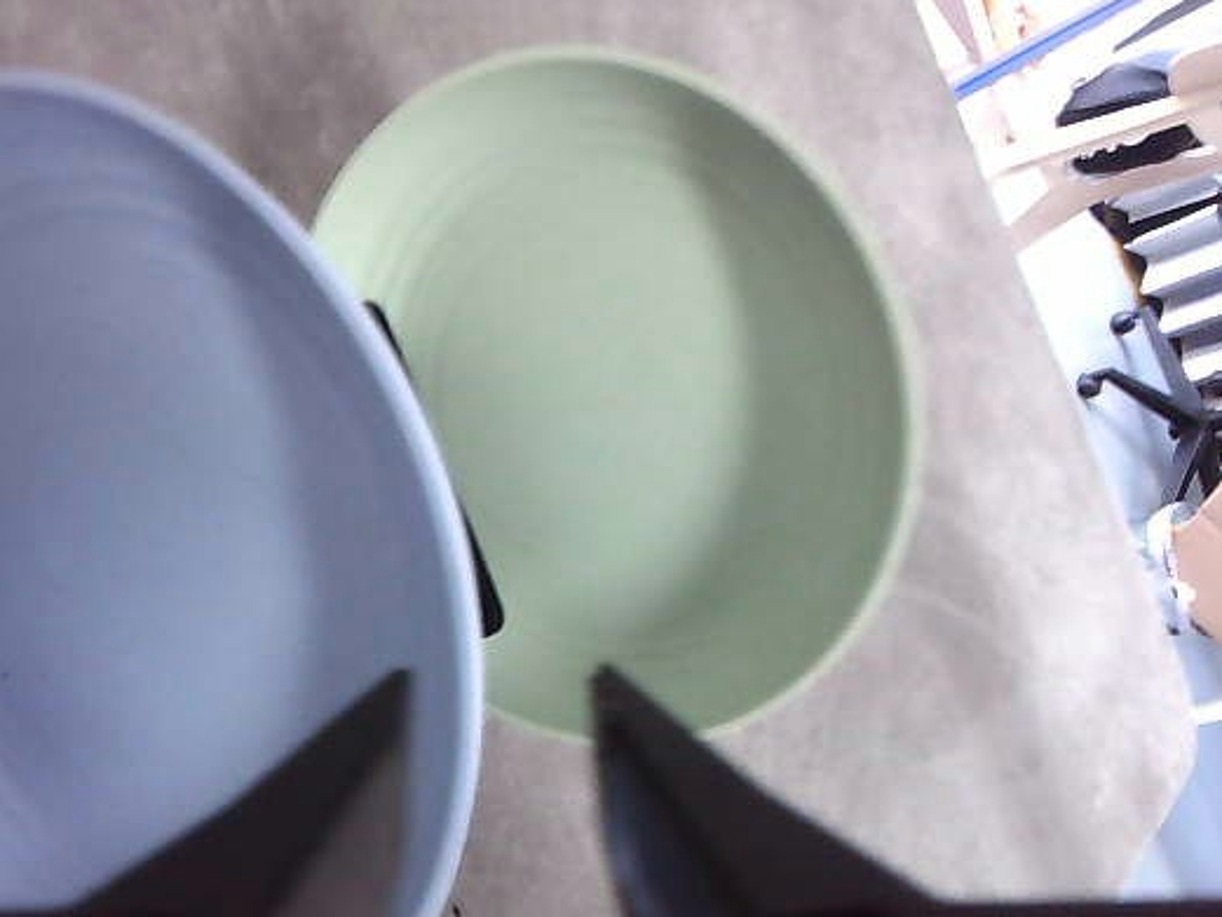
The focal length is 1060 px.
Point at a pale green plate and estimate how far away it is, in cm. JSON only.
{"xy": [655, 334], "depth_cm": 30.1}
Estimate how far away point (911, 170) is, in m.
0.692
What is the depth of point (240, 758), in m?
0.213
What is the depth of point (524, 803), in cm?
39.9
